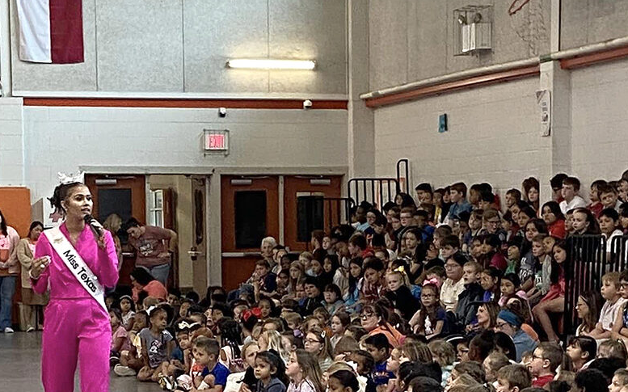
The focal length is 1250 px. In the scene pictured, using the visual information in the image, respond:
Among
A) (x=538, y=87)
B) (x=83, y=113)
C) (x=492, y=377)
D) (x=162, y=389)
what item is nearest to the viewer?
(x=492, y=377)

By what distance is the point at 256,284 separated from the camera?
15.9m

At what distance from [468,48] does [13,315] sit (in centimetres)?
751

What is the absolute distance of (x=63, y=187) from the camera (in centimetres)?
739

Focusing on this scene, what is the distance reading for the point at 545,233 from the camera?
1189cm

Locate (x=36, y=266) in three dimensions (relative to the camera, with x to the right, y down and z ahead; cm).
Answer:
(-161, 41, 720)

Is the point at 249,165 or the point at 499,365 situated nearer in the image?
the point at 499,365

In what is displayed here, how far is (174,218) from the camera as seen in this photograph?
61.7ft

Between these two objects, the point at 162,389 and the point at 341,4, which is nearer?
the point at 162,389

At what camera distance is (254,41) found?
60.7 feet

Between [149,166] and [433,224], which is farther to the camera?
[149,166]

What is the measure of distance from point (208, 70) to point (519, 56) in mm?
5426

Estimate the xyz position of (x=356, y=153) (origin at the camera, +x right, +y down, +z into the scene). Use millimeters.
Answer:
(639, -639, 18654)

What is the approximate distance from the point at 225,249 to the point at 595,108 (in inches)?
272

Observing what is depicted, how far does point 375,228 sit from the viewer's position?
50.5 ft

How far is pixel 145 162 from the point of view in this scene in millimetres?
18151

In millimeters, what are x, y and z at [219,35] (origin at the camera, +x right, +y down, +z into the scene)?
(-1386, -2357, 18310)

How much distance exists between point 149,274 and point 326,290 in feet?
12.2

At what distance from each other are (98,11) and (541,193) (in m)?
7.18

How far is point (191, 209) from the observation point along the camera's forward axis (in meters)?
18.8

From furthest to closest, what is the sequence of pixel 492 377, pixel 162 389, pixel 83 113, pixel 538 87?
pixel 83 113 → pixel 538 87 → pixel 162 389 → pixel 492 377

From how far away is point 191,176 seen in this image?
729 inches

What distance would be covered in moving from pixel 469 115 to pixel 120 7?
545cm
